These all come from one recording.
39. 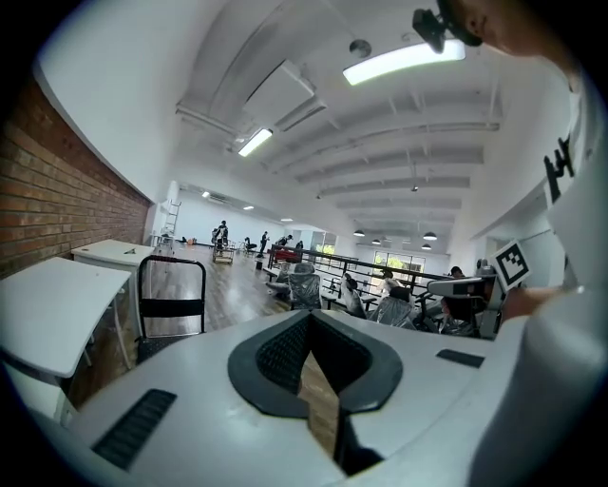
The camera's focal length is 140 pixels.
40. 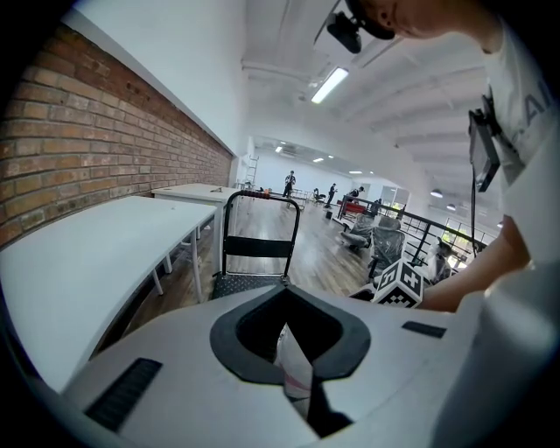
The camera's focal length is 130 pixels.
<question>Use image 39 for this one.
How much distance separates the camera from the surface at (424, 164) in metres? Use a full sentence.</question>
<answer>The distance from the camera to the surface at (424, 164) is 2.62 meters.</answer>
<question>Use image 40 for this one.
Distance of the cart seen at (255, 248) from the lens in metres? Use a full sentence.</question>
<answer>Along the camera's viewing axis, the cart seen at (255, 248) is 0.90 meters out.</answer>
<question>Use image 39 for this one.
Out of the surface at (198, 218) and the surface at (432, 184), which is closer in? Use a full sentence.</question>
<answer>When the surface at (198, 218) and the surface at (432, 184) are compared by distance to the camera, the closer is the surface at (432, 184).</answer>
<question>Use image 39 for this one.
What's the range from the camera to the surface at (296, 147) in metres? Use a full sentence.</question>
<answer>The depth of the surface at (296, 147) is 3.15 meters.</answer>
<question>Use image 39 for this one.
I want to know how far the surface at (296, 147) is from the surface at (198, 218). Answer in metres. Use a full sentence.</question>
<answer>The estimated distance from the surface at (198, 218) to the surface at (296, 147) is 4.45 meters.</answer>
